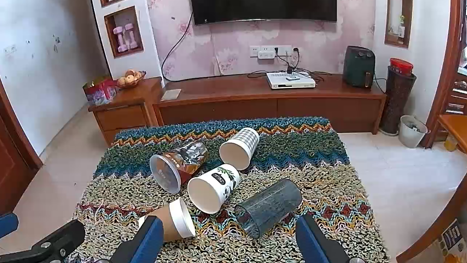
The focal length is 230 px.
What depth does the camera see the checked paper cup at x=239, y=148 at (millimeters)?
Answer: 457 mm
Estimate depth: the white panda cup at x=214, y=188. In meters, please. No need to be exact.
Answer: 0.36 m
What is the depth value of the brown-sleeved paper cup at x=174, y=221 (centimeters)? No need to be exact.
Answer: 34 cm
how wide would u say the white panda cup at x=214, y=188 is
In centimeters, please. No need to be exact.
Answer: 6 cm
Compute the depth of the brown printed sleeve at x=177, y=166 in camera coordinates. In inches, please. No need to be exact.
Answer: 17 in
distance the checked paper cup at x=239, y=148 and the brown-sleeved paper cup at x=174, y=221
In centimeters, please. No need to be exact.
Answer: 20 cm
